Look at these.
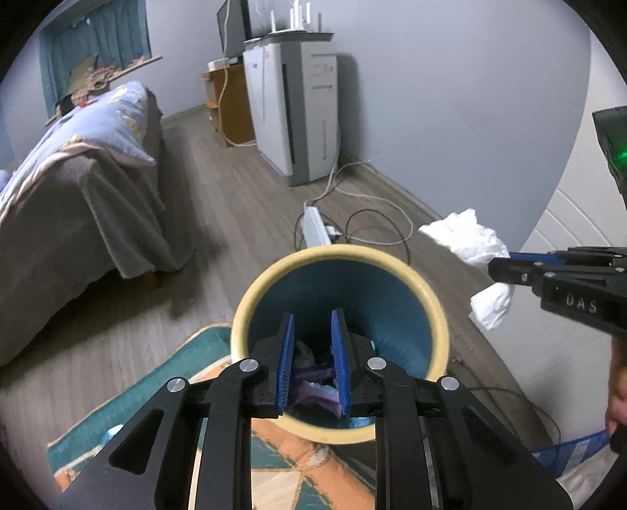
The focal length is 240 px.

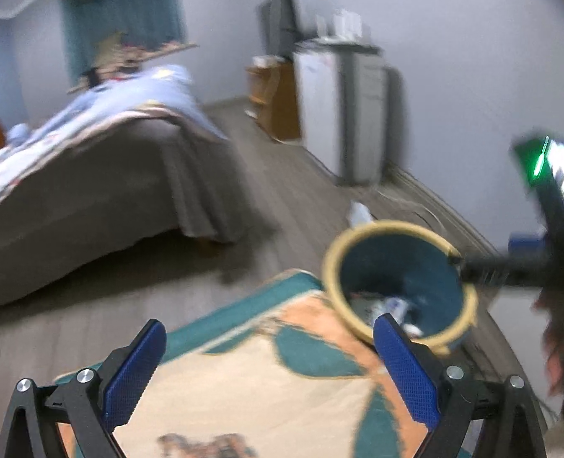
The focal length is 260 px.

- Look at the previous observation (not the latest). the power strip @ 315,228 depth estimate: 66.5 cm.
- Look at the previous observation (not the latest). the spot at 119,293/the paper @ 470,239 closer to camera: The paper @ 470,239.
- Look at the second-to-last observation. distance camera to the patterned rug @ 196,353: 26.6 cm.
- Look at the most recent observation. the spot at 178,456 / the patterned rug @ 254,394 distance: 13.9 cm.
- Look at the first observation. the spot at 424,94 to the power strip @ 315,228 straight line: 49.8 cm.
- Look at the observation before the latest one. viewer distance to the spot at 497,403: 36.9 cm.
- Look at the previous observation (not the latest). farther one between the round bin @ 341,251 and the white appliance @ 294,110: The white appliance.
